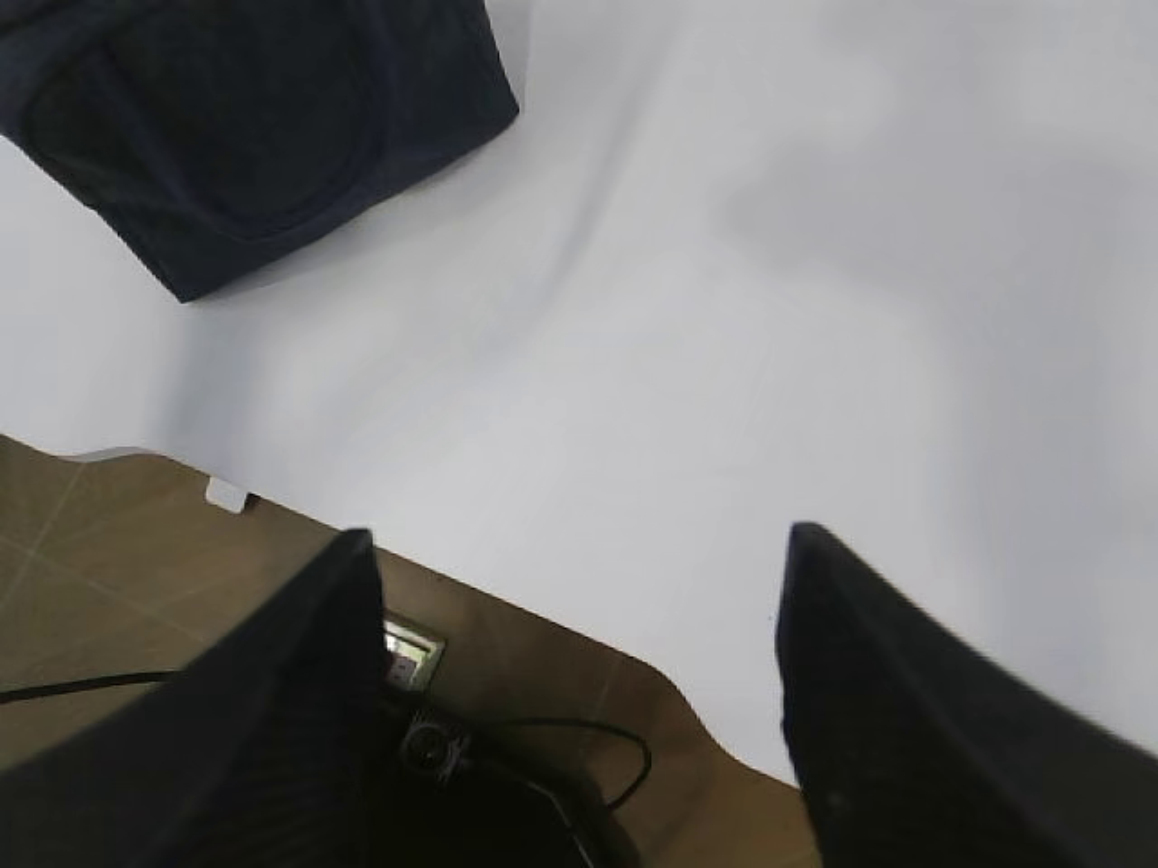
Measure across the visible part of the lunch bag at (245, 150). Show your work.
Physical span ≈ 22.3 cm
Edges: (24, 150), (471, 150)
Span in pixels = 471 − 24 = 447 px
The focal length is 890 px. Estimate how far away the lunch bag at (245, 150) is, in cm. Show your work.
Depth = focal length × physical span / span in pixels = 890 × 22.3 / 447 = 44.4 cm
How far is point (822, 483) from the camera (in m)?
0.462
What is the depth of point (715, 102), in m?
0.524
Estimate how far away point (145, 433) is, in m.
0.514
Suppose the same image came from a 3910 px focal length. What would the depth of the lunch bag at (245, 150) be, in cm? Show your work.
Depth = focal length × physical span / span in pixels = 3910 × 22.3 / 447 = 195.1 cm
